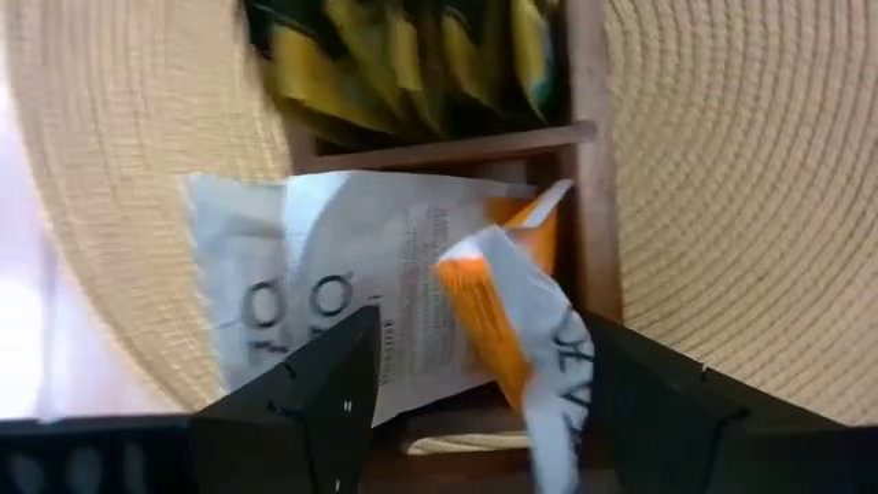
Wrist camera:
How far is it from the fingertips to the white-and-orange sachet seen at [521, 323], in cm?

The fingertips are 1.7 centimetres from the white-and-orange sachet seen at [521, 323].

